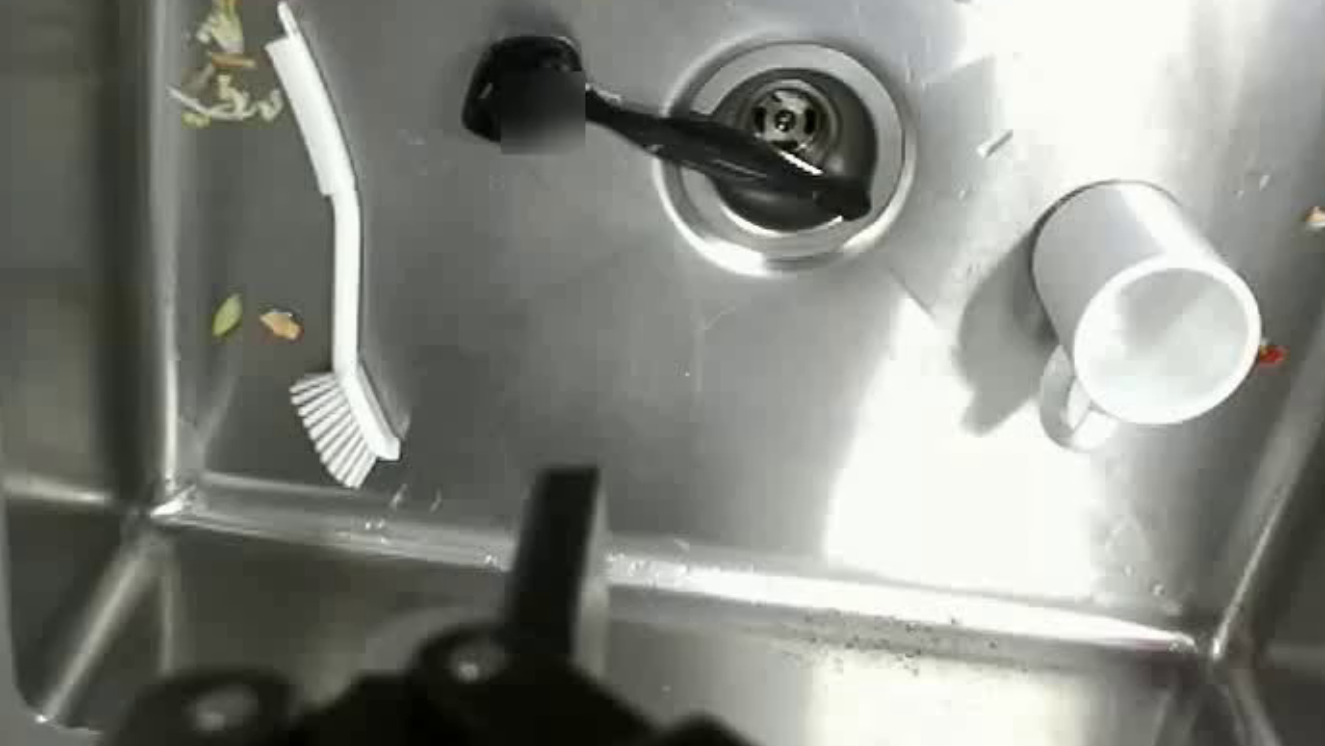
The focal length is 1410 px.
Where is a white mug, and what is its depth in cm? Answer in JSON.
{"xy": [1154, 309], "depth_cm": 67.4}
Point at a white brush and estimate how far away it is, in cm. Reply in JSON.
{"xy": [341, 411], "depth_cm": 76.4}
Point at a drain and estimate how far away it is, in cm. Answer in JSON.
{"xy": [794, 93], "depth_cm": 68.8}
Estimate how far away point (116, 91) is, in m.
0.67
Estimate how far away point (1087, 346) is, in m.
0.67
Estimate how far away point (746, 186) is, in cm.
71.1
